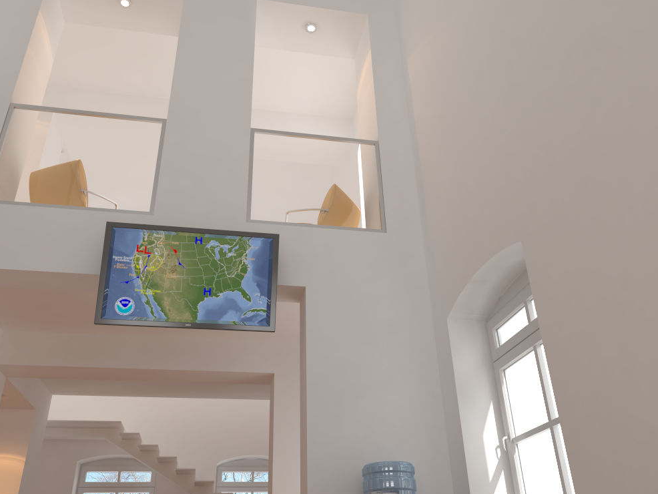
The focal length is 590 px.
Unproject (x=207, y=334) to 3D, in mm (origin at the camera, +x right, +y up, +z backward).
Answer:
(-1460, -1044, -7096)

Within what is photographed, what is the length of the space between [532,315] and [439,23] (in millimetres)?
2921

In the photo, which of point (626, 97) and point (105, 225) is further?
point (105, 225)

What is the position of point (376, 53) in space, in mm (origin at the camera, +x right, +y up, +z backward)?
(532, 2194, -6696)

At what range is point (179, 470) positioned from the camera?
29.9 feet

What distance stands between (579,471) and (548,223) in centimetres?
134

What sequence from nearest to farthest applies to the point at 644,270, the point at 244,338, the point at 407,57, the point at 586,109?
the point at 644,270 < the point at 586,109 < the point at 407,57 < the point at 244,338

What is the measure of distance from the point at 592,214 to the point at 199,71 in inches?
172

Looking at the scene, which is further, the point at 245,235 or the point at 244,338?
the point at 244,338

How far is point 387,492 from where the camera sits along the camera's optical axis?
399cm

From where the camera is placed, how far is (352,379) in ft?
15.6

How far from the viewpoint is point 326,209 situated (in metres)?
5.55

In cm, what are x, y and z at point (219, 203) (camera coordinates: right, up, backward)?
(-99, 39, -533)

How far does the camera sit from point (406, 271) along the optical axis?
5360mm

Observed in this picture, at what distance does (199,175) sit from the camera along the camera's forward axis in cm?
544

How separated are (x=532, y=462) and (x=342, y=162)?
124 inches

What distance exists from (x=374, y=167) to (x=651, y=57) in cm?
338

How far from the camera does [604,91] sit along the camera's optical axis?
3.00m

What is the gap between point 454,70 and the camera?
5.06 metres

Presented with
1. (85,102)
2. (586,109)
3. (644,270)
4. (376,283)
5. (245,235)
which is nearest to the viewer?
(644,270)

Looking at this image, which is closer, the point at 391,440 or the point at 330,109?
the point at 391,440

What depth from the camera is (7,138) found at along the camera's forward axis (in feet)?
17.3

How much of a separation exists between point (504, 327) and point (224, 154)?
297 centimetres
